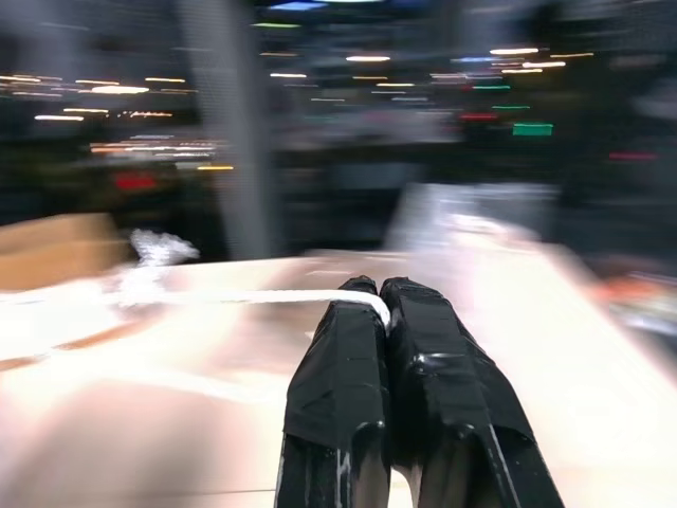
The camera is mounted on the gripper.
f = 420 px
Q: Estimate the camera's range to point (348,300).
A: 0.077 m.
Q: So how far away from us is point (394,302) in this picture?
A: 0.080 m.
Q: In this picture, how far from the camera is point (122,329)?
A: 0.511 m.
